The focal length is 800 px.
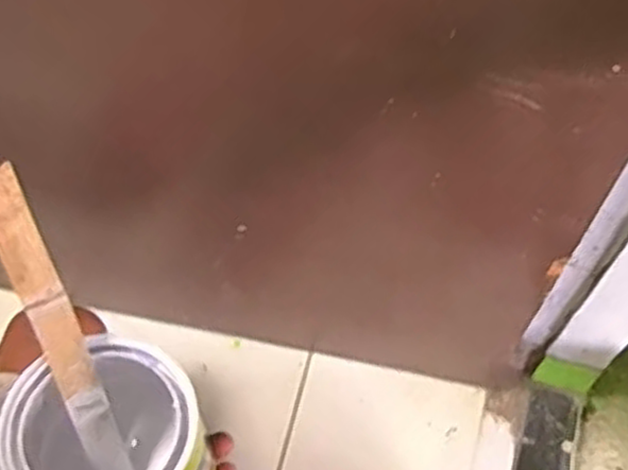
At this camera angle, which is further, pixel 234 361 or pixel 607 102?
pixel 234 361

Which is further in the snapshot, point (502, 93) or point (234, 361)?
point (234, 361)

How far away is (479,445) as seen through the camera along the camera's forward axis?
0.90m

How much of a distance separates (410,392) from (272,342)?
6.98 inches

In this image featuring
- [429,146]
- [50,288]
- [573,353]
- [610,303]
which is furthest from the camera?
[573,353]

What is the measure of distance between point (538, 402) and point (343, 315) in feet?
0.85

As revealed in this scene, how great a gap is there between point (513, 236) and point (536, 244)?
0.063 ft

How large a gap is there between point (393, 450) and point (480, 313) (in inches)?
9.08

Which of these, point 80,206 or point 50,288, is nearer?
point 50,288

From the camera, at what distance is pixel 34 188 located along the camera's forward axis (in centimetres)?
74.4

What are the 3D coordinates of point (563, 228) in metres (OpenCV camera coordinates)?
(0.183, -0.004, 0.581)

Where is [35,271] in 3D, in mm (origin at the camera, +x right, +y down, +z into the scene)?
(-146, 19, 420)

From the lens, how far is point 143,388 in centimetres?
50.6

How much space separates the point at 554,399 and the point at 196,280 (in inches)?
17.16

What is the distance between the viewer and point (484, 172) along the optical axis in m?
0.55

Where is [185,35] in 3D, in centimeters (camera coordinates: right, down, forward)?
(-10.5, -16.3, 66.4)

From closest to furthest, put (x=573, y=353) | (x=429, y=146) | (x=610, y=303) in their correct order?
(x=429, y=146), (x=610, y=303), (x=573, y=353)

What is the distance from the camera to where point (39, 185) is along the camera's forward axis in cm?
74.4

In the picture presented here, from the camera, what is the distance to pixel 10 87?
679 millimetres

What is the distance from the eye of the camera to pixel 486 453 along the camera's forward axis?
89.7 cm

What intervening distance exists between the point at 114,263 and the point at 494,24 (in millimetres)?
533

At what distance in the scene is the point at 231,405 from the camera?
0.94 metres

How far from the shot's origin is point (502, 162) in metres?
0.53
